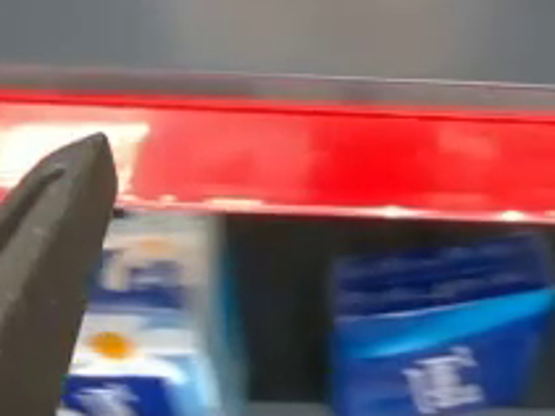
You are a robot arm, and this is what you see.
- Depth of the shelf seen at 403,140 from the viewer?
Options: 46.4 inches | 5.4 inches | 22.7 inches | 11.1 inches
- 11.1 inches
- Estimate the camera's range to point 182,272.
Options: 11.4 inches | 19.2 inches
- 19.2 inches
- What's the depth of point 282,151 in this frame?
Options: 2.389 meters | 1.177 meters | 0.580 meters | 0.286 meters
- 0.286 meters
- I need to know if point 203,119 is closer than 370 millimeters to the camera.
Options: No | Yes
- Yes
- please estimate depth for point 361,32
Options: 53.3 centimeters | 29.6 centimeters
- 29.6 centimeters
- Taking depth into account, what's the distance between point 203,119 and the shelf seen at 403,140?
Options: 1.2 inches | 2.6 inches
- 2.6 inches
